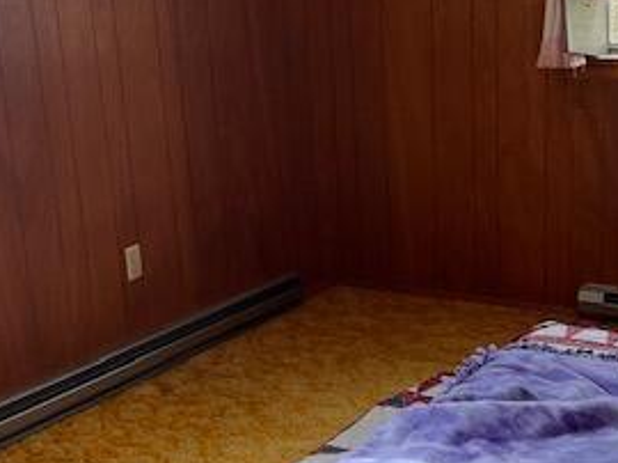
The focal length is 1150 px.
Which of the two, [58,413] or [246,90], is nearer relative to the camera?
[58,413]

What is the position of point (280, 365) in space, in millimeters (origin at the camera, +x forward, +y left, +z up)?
(3657, 91, -427)

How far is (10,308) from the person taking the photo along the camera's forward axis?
130 inches

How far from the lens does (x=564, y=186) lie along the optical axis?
3.95m

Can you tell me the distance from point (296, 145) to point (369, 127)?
0.92 ft

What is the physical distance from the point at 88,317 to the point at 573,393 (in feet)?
5.36

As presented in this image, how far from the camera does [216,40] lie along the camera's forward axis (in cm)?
392

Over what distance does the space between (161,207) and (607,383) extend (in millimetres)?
1719

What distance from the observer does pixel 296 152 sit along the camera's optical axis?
4.31 meters

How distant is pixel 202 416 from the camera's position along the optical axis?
3.29 m

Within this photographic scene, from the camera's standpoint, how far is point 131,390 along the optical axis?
3503mm

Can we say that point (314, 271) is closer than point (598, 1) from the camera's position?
No

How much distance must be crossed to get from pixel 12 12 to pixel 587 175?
1.93 metres

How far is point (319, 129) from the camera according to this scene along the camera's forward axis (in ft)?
14.4

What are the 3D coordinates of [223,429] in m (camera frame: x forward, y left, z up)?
(3.19, 0.24, -0.55)

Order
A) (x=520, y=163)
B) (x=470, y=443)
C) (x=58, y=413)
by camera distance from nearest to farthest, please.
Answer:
(x=470, y=443)
(x=58, y=413)
(x=520, y=163)

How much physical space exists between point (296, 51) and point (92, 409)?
5.25 feet

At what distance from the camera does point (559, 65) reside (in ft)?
12.3

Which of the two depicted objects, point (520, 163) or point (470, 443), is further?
point (520, 163)

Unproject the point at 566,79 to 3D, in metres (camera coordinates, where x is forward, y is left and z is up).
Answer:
(3.86, -0.85, 0.50)

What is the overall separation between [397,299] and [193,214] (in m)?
0.89

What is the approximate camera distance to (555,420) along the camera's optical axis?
7.76 feet

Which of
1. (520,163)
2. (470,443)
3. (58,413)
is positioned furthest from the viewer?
(520,163)
